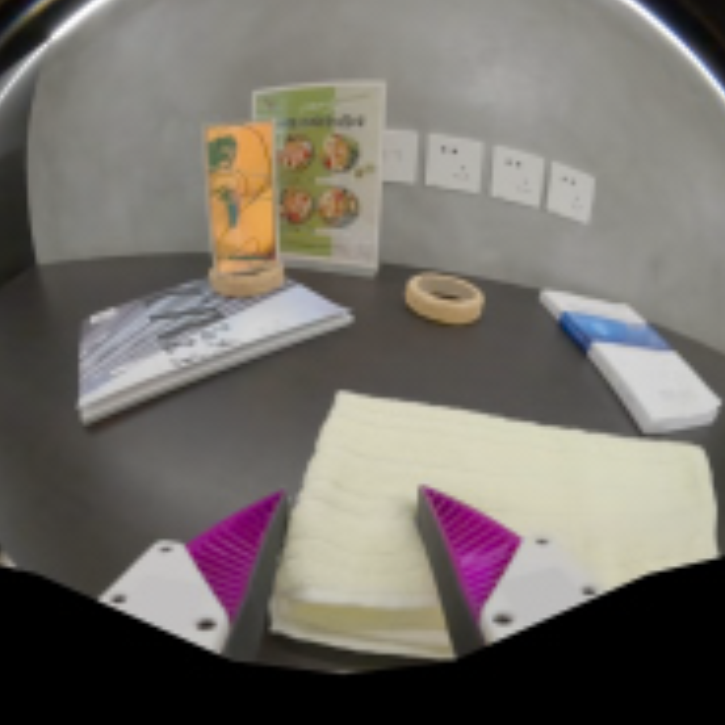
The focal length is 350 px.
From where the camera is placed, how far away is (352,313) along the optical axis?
421 millimetres

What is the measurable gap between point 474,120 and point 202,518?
0.592 meters

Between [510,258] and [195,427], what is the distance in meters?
0.523

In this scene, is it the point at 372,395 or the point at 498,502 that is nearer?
the point at 498,502

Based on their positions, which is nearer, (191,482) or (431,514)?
(431,514)

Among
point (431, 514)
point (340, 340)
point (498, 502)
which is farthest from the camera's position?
point (340, 340)

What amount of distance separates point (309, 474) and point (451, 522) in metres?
0.094

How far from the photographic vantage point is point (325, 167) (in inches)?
17.83

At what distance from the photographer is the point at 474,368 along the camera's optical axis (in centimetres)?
33.7

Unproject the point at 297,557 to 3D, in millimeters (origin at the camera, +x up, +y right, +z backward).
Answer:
(-92, -29, -142)

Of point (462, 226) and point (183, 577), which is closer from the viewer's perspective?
point (183, 577)

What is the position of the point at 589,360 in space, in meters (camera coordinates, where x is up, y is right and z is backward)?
(0.002, 0.285, -0.364)

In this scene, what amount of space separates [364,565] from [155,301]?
0.431 metres

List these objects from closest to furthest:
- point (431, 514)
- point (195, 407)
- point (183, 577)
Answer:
point (183, 577)
point (431, 514)
point (195, 407)

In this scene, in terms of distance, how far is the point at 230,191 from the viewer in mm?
355

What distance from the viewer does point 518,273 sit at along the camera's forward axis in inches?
21.07

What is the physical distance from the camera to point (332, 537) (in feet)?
0.517

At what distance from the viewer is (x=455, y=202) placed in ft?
1.620

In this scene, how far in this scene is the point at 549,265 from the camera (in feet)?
1.688

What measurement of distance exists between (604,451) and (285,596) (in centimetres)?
25.7

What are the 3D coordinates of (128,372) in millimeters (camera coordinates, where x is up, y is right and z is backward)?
(-10, -225, -276)

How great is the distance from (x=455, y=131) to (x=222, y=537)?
22.22 inches

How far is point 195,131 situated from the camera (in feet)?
1.544
